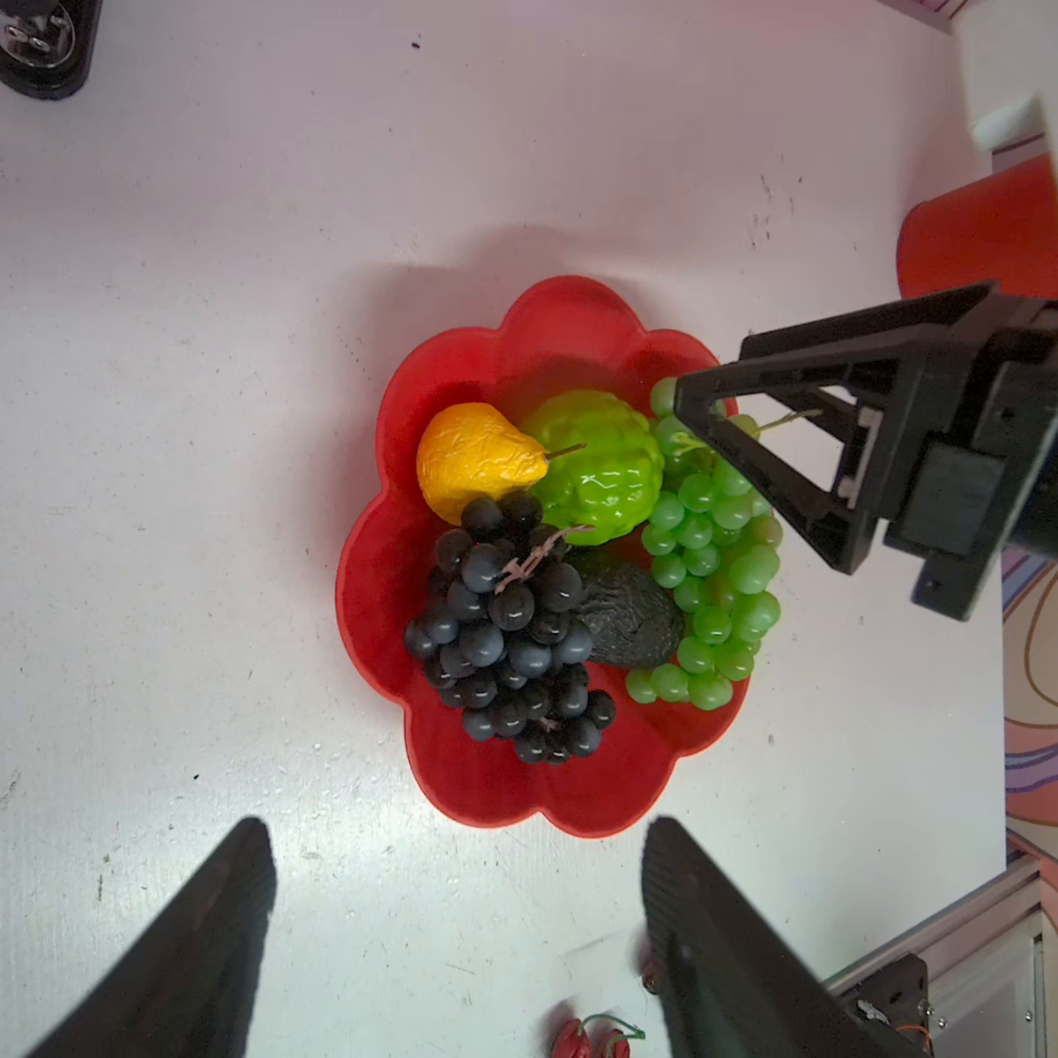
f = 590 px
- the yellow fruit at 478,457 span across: 1.9 in
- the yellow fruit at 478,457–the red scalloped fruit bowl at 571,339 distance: 3.7 in
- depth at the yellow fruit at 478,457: 10.0 in
